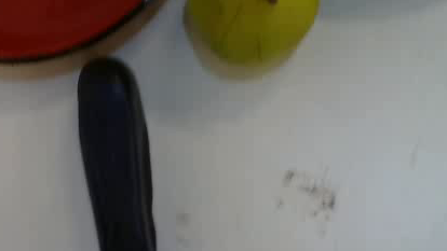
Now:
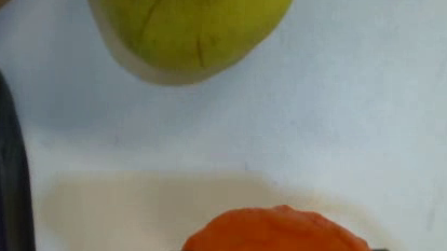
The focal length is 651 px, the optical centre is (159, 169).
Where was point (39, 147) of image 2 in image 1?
[154, 125]
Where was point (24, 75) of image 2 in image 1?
[144, 81]
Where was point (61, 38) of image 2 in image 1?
[168, 57]
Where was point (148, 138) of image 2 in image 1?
[225, 117]
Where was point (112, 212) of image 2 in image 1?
[203, 165]
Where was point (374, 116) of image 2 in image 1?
[374, 97]
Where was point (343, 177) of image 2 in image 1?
[356, 136]
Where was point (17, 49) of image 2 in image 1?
[140, 65]
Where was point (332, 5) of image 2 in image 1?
[343, 29]
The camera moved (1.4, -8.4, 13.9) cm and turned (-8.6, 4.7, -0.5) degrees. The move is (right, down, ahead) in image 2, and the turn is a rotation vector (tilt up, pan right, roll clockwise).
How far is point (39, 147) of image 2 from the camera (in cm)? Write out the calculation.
Same point in image 1: (154, 125)
Lens distortion: small
Corrected for the turn = (154, 125) rotated by (8.6, -4.7, 0.5) degrees = (100, 24)
Shift in y = 24 − 147 = -123 px
Pixels from centre = 24 − 169 = -145 px
Depth = (focal length × move down − pixels from centre × move ahead) / shift = (651 × (-8.4) − (-145) × 13.9) / (-123) = (-5468.4 − (-2015.5)) / (-123) = -3452.9 / (-123) = 28.1 cm
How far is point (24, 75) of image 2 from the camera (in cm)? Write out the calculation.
Same point in image 1: (144, 81)
Lens distortion: small
Corrected for the turn = (144, 81) rotated by (8.6, -4.7, 0.5) degrees = (90, -23)
Shift in y = -23 − 75 = -98 px
Pixels from centre = -23 − 169 = -192 px
Depth = (focal length × move down − pixels from centre × move ahead) / shift = (651 × (-8.4) − (-192) × 13.9) / (-98) = (-5468.4 − (-2668.8)) / (-98) = -2799.6 / (-98) = 28.6 cm
